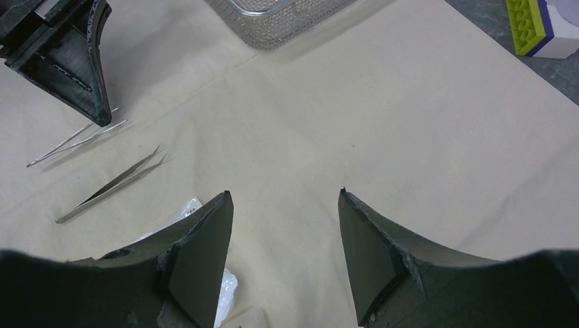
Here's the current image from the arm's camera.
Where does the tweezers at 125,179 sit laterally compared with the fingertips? About 16.2 centimeters left, I think.
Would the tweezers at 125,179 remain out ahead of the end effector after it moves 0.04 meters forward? yes
